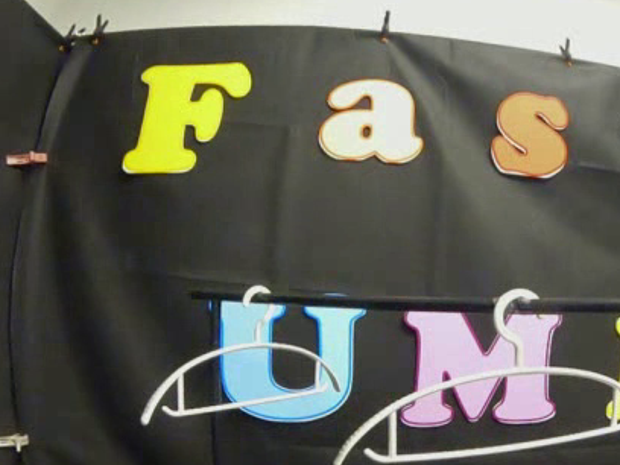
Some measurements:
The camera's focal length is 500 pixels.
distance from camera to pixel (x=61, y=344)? 980 mm
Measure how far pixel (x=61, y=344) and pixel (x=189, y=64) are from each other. 819 mm
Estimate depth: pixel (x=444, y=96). 1122 mm
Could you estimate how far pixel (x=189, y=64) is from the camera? 1164 mm
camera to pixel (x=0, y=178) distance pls 953 mm
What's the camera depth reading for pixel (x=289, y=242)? 1055 mm
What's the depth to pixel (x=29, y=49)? 1010 mm
